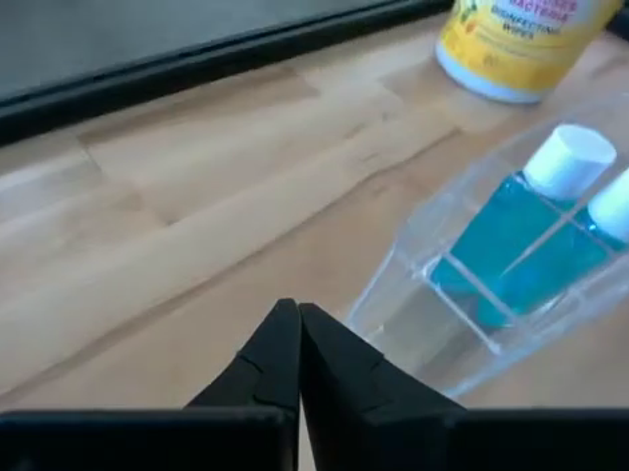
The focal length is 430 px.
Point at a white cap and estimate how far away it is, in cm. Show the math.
Position in the image: (576, 154)
Endpoints: (544, 143), (592, 182)
Apparent size = √((592 − 544)² + (182 − 143)²) = 62 px
Actual size ≈ 2.3 cm
Distance from the camera = focal length × actual size ÷ apparent size = 430 × 2.3 ÷ 62 = 16.0 cm
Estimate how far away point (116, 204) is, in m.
0.228
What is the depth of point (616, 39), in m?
0.475
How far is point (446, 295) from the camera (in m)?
0.221
